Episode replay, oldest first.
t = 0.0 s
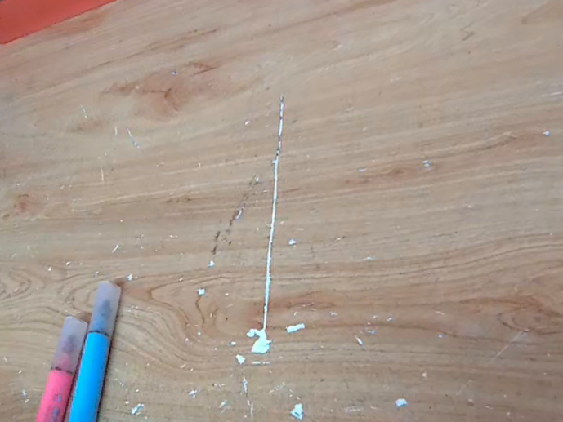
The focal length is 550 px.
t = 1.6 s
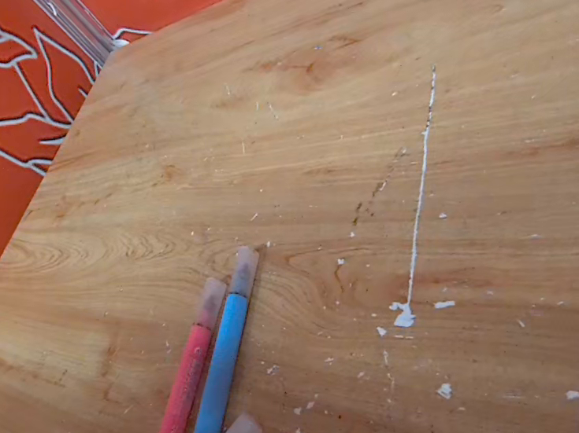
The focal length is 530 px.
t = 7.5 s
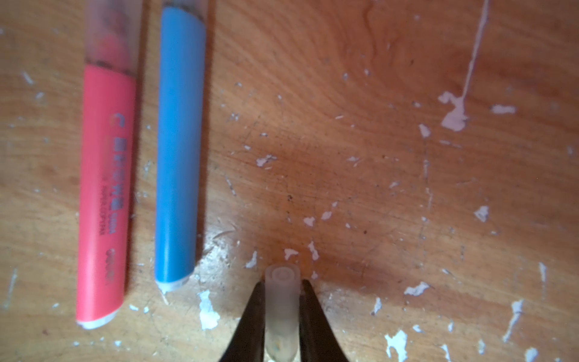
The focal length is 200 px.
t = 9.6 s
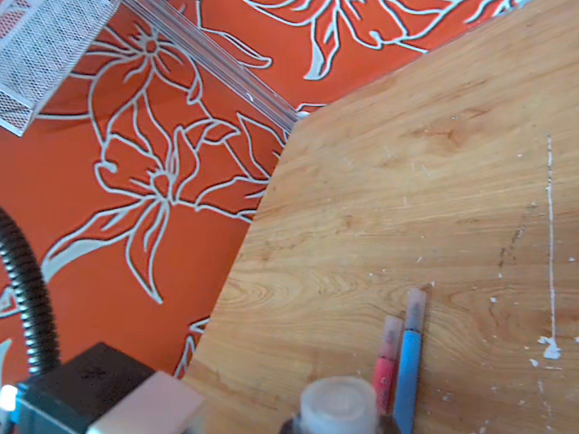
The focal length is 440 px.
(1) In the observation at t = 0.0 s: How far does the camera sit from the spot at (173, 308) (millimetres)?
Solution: 335 mm
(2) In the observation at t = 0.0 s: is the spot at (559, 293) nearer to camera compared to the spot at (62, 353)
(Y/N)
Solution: Y
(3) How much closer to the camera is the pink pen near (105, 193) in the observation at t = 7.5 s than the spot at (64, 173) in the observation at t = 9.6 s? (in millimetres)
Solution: 626 mm
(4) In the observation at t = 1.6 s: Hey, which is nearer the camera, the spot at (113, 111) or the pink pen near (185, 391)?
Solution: the pink pen near (185, 391)
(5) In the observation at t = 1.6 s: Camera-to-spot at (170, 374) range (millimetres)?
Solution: 363 mm
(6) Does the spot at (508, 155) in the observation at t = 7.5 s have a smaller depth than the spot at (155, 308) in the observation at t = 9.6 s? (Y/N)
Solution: Y
